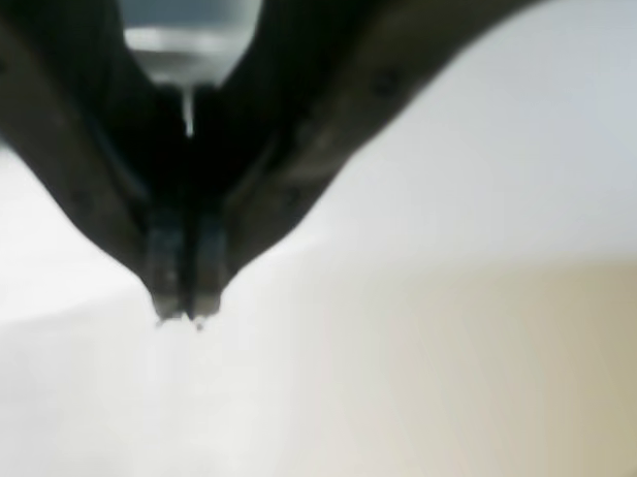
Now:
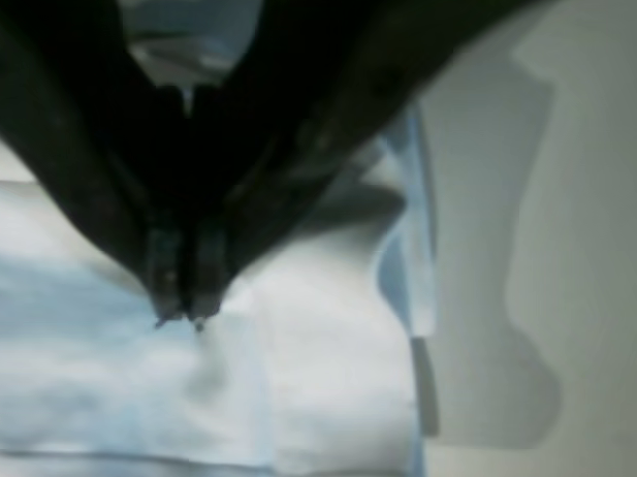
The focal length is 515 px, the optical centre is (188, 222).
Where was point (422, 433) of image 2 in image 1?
hidden
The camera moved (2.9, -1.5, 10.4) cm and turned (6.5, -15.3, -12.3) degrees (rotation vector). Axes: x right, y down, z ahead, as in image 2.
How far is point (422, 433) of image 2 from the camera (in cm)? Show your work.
Match in image 1: hidden, so can't triangulate
Depth ≈ 13.1 cm
